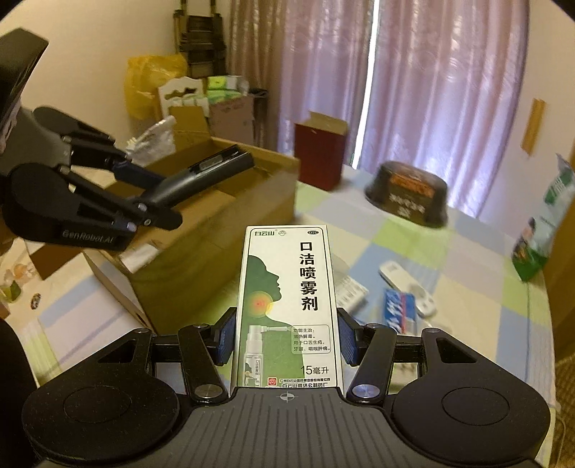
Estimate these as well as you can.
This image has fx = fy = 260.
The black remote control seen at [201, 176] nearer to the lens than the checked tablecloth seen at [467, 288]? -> Yes
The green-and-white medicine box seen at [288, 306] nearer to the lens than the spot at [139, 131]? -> Yes
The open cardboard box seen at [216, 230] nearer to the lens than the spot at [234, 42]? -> Yes
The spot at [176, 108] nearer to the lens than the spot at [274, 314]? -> No
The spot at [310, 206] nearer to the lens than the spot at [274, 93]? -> Yes
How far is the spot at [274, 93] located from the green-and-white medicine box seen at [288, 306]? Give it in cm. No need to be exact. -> 183 cm
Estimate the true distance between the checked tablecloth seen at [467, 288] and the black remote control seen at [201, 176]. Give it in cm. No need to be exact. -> 46 cm
